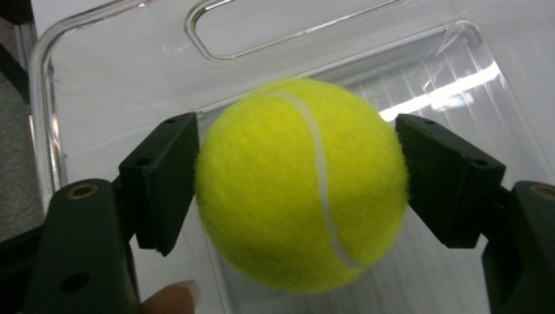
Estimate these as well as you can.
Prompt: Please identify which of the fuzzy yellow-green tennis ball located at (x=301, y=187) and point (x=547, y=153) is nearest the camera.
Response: The fuzzy yellow-green tennis ball located at (x=301, y=187).

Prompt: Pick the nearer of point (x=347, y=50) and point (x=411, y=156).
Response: Point (x=411, y=156).

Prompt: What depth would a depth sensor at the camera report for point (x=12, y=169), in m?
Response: 0.927 m.

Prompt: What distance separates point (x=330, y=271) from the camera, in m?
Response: 0.083 m.

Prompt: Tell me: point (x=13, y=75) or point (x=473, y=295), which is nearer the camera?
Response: Point (x=473, y=295).

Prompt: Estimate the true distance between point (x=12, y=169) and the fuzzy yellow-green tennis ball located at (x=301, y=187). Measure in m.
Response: 1.222 m.

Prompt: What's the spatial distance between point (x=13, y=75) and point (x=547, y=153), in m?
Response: 1.280 m.

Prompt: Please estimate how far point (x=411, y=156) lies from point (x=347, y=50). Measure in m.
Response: 0.068 m.

